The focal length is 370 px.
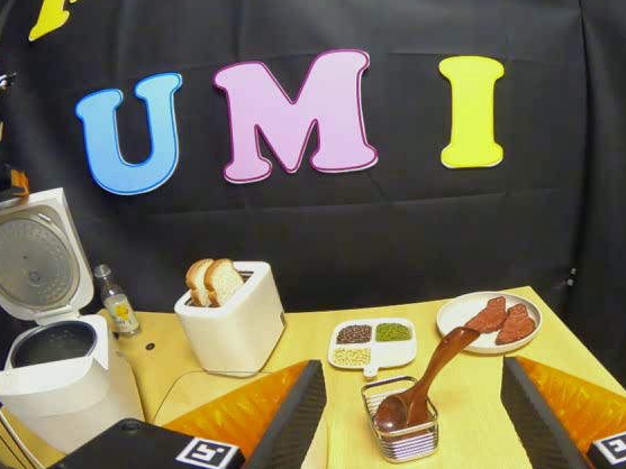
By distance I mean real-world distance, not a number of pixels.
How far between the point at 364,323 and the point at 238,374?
10.77 inches

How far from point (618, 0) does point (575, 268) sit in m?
0.909

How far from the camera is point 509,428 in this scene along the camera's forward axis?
35.8 centimetres

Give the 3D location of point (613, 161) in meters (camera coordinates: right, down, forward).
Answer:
(0.744, -0.204, 0.651)

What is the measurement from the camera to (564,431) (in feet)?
0.225

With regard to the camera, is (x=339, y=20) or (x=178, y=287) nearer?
(x=339, y=20)

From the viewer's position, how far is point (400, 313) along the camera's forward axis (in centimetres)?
72.3

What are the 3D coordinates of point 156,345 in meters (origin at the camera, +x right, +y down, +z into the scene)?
(-0.371, 0.282, 0.726)

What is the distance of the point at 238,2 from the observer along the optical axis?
66.5 centimetres

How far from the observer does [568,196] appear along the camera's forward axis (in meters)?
0.779

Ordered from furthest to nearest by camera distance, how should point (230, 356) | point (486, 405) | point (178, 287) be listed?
point (178, 287) → point (230, 356) → point (486, 405)

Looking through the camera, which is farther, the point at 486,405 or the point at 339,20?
the point at 339,20

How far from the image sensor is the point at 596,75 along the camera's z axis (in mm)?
624

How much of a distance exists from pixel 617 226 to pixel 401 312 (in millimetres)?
612

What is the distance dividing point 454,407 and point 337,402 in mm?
175

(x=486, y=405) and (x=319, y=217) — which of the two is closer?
(x=486, y=405)

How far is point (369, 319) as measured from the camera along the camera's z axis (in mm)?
728

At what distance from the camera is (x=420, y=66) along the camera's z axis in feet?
2.311

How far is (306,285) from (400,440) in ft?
1.900

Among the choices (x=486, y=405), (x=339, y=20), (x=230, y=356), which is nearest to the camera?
(x=486, y=405)

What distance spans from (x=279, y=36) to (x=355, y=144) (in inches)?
13.45

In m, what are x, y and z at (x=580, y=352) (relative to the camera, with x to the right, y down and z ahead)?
(0.428, 0.245, 0.449)

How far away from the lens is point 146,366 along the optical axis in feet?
2.123
